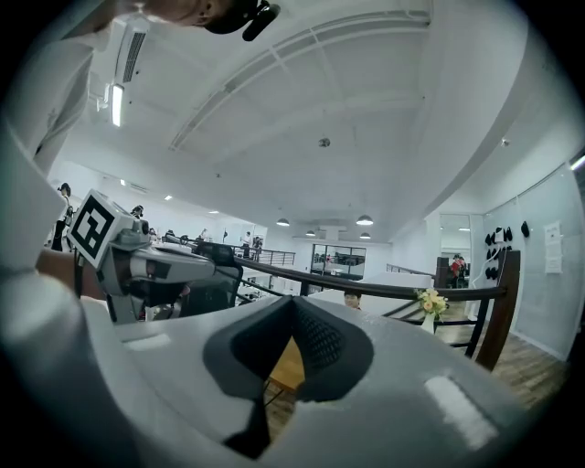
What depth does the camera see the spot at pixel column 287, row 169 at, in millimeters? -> 3683 mm
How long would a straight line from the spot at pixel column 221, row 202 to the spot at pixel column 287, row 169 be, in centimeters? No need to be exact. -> 253 cm
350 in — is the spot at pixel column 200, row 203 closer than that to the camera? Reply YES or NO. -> YES
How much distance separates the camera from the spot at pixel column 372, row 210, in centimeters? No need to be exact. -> 485 cm
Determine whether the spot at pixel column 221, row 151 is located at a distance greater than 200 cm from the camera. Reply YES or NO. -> YES
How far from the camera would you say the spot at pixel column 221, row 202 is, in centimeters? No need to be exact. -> 441 cm
